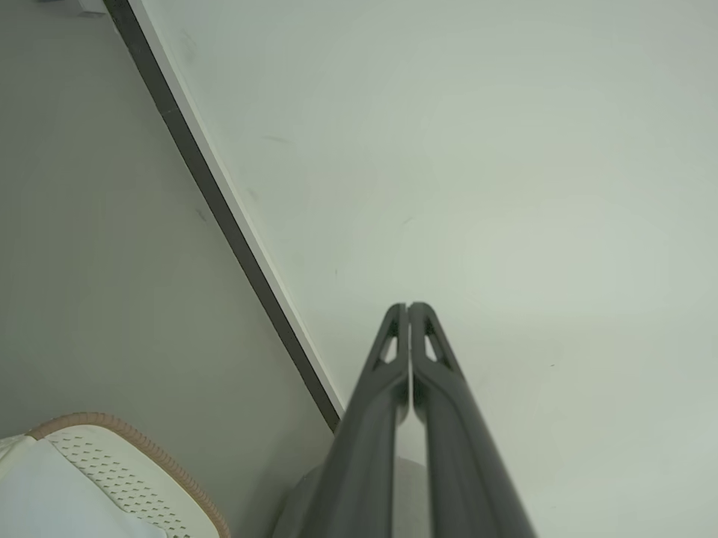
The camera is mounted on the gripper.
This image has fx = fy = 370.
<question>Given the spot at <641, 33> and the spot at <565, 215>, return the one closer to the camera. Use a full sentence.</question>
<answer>Between the spot at <641, 33> and the spot at <565, 215>, the one that comes first in depth is the spot at <641, 33>.</answer>
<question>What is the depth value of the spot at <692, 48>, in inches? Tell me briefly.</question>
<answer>From the lens, the spot at <692, 48> is about 18.6in away.</answer>
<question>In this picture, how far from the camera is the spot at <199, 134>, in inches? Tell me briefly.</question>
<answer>The spot at <199, 134> lies at roughly 27.6in from the camera.</answer>
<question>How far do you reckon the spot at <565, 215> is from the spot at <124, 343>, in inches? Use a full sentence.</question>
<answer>The actual distance between the spot at <565, 215> and the spot at <124, 343> is close to 29.0in.</answer>
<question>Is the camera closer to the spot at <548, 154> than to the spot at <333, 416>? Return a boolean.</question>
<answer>True</answer>
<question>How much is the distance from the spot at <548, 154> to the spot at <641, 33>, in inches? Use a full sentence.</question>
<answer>Taking depth into account, the spot at <548, 154> and the spot at <641, 33> are 8.1in apart.</answer>
